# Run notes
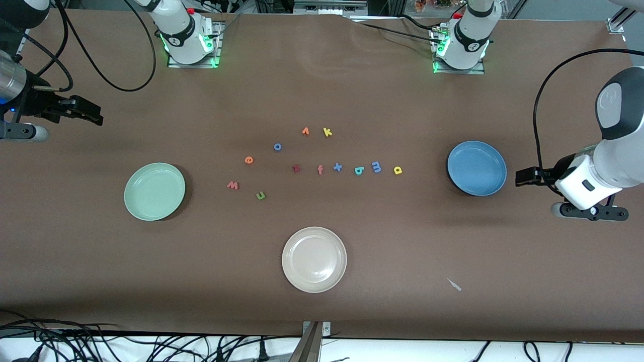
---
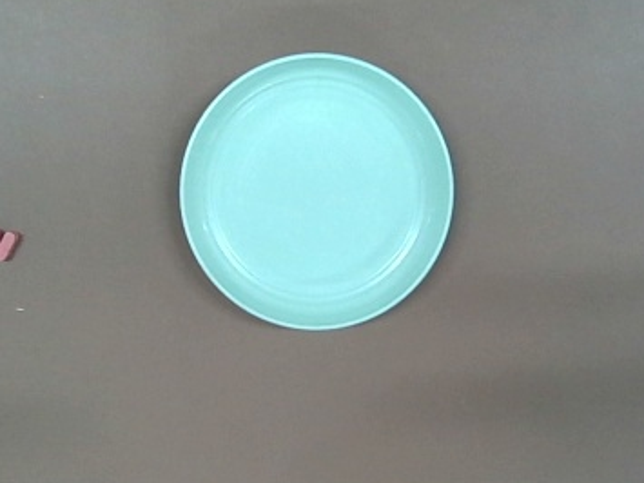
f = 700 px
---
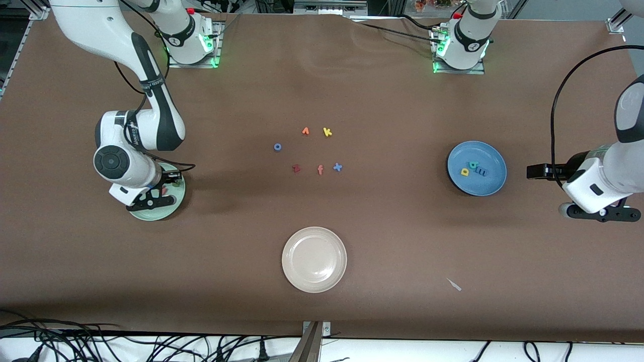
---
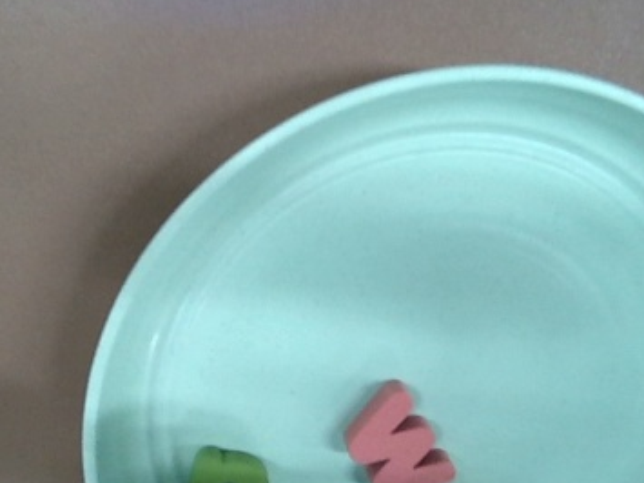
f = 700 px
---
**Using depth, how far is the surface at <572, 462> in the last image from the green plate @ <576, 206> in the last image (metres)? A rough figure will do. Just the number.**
0.08

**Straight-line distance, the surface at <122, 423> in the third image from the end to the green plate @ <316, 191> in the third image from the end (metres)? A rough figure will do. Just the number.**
0.25

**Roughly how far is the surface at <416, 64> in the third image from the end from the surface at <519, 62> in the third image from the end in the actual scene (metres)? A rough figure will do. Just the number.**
0.08

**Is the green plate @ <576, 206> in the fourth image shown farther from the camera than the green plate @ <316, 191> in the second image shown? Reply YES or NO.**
NO

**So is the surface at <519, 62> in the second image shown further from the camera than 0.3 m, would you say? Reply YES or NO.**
YES

